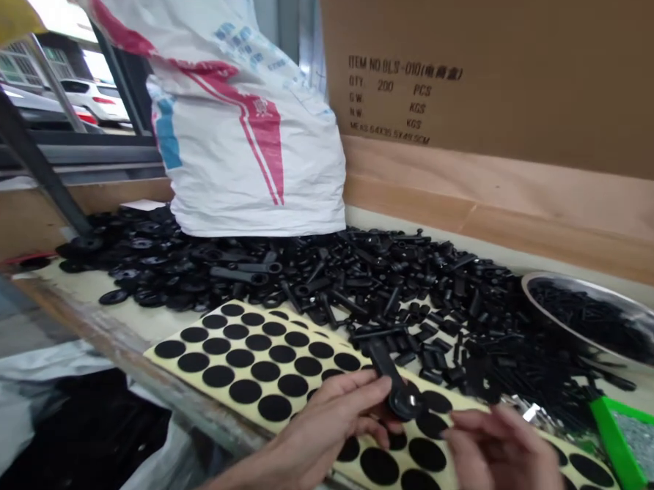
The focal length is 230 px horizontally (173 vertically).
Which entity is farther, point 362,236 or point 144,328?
point 362,236

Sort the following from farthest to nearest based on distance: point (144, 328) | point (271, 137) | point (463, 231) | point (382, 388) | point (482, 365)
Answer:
point (463, 231)
point (271, 137)
point (144, 328)
point (482, 365)
point (382, 388)

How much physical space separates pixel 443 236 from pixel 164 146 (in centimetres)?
65.7

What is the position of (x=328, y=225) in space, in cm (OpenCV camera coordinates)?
(0.7, -6.3, 56.5)

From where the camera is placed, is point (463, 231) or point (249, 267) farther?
point (463, 231)

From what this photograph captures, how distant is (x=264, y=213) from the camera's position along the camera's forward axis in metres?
0.480

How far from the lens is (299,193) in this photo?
493mm

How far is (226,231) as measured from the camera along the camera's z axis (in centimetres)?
48.9

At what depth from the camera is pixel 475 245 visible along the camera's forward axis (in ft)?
1.820

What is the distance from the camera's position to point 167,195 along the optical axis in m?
0.594

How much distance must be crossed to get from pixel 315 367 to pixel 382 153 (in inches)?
23.42

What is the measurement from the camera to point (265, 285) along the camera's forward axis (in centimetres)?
45.3

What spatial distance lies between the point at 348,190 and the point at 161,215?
459mm

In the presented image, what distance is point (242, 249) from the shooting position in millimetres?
515

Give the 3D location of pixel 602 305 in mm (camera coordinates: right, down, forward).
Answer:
(612, 178, 425)

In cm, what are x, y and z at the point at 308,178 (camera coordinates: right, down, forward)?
(-3.4, -18.3, 48.3)

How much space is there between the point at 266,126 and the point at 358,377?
20.57 inches

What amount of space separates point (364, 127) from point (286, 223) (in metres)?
0.368

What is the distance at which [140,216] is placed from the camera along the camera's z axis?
0.570m

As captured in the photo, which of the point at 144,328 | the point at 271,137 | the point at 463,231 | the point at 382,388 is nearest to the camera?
the point at 382,388

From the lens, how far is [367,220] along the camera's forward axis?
695 mm

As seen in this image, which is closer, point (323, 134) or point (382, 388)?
point (382, 388)

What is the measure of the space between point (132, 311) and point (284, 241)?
0.313 meters
